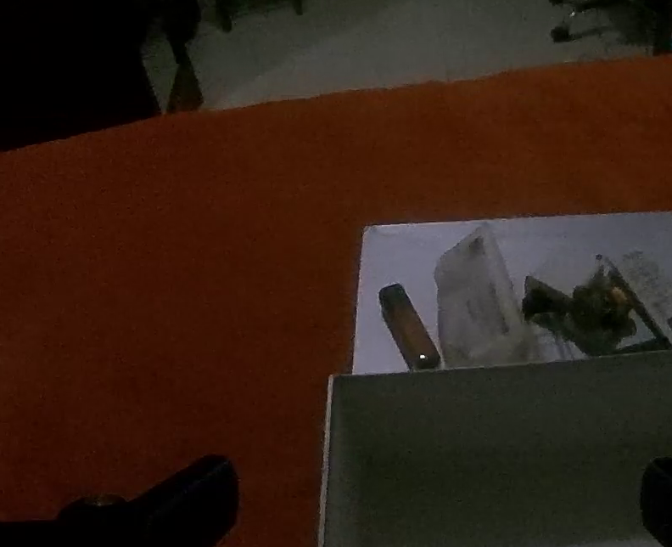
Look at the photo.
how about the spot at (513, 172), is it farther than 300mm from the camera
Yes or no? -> yes
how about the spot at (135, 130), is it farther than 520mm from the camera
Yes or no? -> yes
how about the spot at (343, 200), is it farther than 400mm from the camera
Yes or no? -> yes
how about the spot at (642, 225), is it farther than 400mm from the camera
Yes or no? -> yes
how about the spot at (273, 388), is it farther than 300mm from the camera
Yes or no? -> yes
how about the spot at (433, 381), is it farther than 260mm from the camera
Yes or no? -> yes
